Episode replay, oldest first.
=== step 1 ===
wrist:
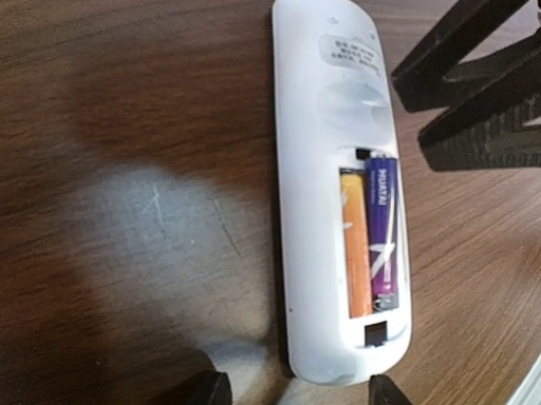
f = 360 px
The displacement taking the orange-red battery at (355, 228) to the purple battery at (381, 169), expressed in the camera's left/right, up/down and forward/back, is 0.9 cm to the right, 1.8 cm up and 0.5 cm forward.
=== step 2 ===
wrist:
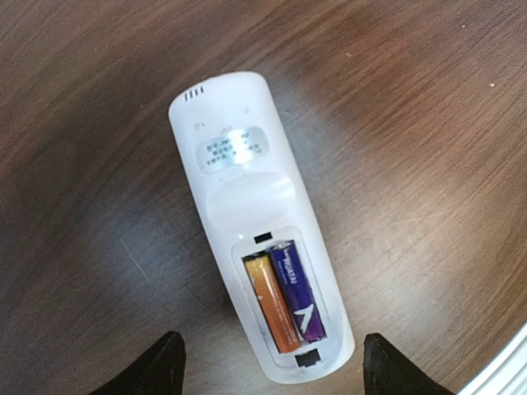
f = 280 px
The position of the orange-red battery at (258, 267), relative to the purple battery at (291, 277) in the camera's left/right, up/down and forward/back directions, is 1.3 cm to the left, 0.4 cm up and 0.1 cm forward.
